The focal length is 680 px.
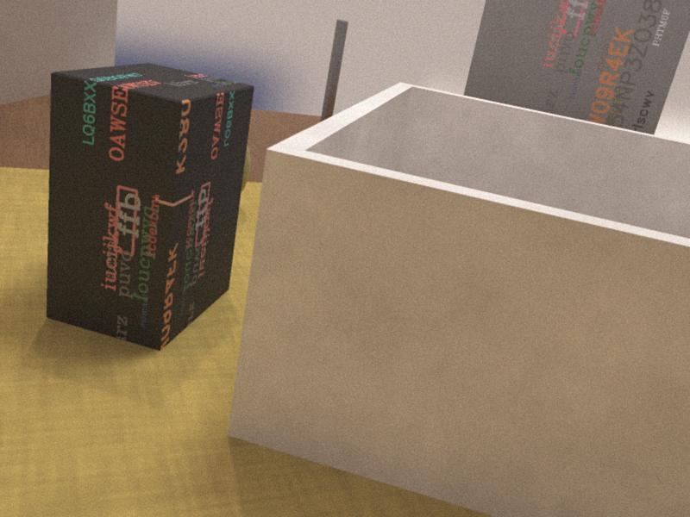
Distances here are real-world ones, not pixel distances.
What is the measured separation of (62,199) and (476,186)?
0.999 ft

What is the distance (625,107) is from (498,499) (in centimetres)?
38.5

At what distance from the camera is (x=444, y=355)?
0.244m

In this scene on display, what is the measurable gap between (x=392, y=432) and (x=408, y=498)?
27mm

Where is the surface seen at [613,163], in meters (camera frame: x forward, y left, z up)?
(0.485, -0.191, 0.068)

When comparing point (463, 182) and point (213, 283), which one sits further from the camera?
point (463, 182)

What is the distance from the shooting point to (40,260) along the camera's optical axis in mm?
397

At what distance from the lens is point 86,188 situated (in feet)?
1.013

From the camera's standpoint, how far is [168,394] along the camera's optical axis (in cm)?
29.7

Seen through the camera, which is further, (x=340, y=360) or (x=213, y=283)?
(x=213, y=283)

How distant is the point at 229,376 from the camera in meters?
0.319

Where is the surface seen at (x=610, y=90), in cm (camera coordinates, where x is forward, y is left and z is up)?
(53.6, -20.9, 13.3)

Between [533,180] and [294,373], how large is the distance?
0.305 m

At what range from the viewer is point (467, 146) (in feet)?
1.654

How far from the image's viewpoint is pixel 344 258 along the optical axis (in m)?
0.241

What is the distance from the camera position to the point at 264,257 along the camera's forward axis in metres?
0.248

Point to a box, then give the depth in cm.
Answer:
[142, 197], 30.3 cm

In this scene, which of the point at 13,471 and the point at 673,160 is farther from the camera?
the point at 673,160
